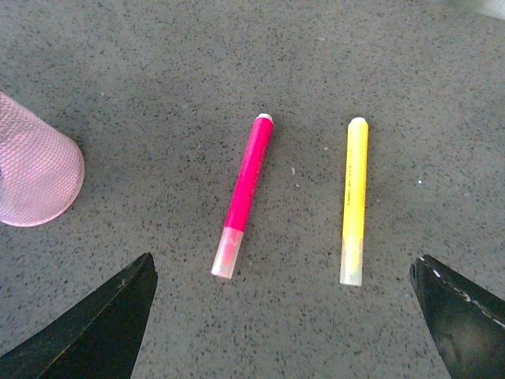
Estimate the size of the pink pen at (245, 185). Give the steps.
Physical size ≈ 13.0 cm
Opposite edges: (220, 276), (266, 115)
Apparent size = √((266 − 220)² + (276 − 115)²) = 167 px
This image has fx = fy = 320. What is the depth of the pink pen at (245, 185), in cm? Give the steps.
Depth = focal length × physical size / apparent size = 320 × 13.0 / 167 = 24.9 cm
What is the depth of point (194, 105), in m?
0.270
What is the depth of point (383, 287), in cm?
22.7
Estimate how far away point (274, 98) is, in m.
0.271
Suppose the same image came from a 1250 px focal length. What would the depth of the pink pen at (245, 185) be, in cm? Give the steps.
Depth = focal length × physical size / apparent size = 1250 × 13.0 / 167 = 97.3 cm
